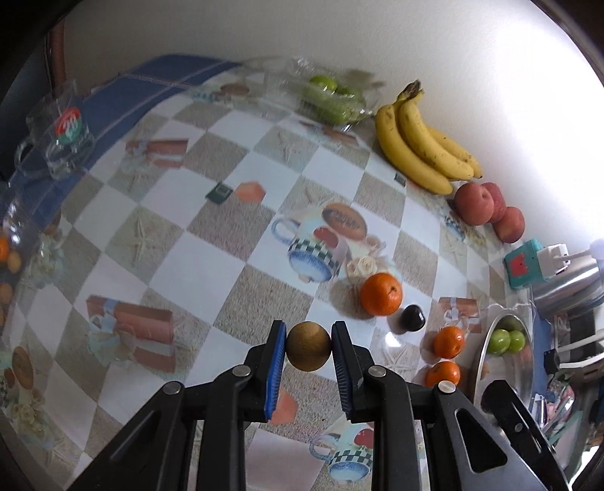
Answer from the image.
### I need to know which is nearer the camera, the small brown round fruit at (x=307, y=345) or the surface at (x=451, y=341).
the small brown round fruit at (x=307, y=345)

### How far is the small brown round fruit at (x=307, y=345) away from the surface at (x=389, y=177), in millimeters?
roughly 268 mm

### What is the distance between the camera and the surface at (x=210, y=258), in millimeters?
roughly 187 mm

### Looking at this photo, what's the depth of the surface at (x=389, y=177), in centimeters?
roughly 28.9 cm

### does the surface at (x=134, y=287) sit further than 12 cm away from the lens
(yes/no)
yes

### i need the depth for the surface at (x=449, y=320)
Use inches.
roughly 9.4 in

